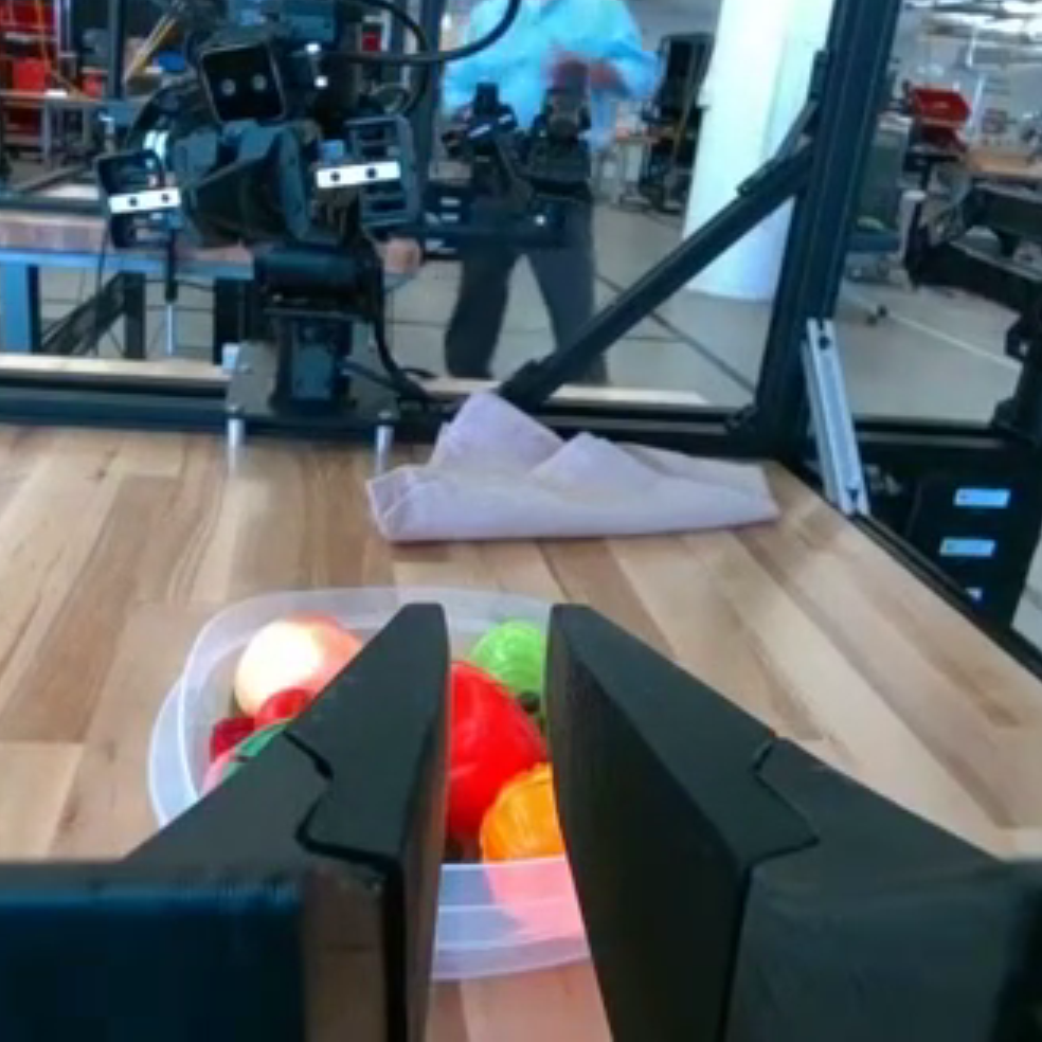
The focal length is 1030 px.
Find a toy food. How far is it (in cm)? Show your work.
Location: (303, 646)
Edge pixels: (237, 677), (350, 635)
Apparent size = √((350 - 237)² + (677 - 635)²) = 121 px
Real size ≈ 4.4 cm
Depth = focal length × real size / apparent size = 1030 × 4.4 / 121 = 37.5 cm
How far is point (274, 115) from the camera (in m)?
0.57
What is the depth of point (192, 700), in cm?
35.5
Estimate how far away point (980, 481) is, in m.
0.81
